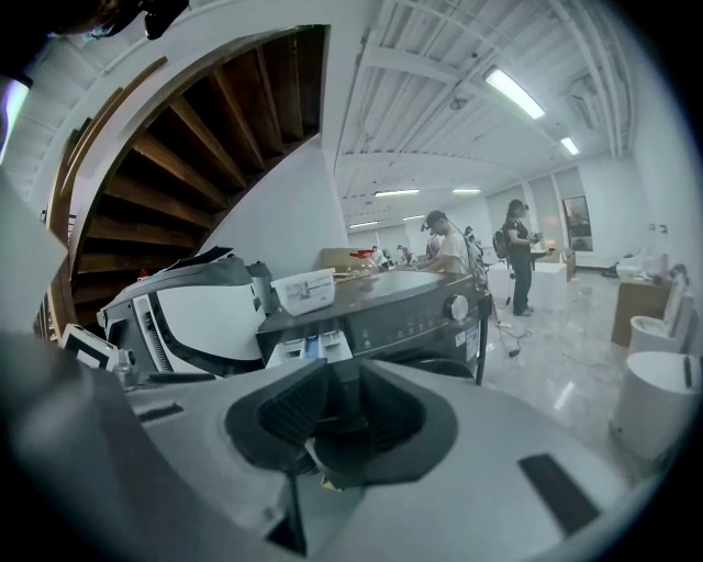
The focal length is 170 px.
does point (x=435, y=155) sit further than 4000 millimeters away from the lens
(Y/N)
N.
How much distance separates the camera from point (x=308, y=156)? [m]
1.542 meters.
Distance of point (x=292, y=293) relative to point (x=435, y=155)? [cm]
347.6 centimeters.
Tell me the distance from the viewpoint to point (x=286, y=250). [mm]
1622 millimeters.
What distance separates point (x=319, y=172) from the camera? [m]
1.625 meters.
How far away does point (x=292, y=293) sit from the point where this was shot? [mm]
381 millimeters.
